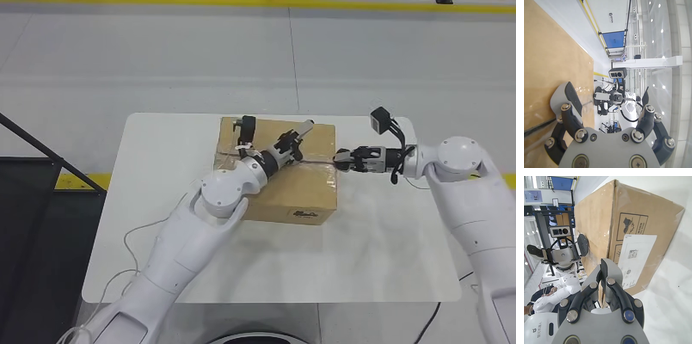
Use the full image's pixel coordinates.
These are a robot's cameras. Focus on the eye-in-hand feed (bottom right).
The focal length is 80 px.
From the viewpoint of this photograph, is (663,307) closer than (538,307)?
Yes

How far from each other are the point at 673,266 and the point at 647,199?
0.535ft

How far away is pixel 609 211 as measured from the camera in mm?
88

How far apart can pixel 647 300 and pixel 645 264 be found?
17.3 centimetres

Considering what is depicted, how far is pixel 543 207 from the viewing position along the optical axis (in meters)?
2.729

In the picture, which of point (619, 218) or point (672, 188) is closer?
point (619, 218)

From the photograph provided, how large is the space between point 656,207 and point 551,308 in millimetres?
773

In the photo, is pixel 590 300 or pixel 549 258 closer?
pixel 590 300

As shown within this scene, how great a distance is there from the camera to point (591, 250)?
7.20 inches

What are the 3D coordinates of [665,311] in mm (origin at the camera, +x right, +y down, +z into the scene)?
(164, 148, 216)

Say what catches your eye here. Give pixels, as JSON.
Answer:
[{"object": "thin brown strip", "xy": [600, 291]}]

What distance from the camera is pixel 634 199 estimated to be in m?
0.085

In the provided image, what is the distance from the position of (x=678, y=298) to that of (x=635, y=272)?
0.414 feet

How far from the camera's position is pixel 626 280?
0.170 metres

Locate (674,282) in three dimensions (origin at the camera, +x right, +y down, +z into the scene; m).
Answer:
(0.158, 0.053, 0.183)

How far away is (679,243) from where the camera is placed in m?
0.160

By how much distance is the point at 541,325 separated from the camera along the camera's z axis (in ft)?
1.188

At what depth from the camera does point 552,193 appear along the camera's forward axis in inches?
102.80
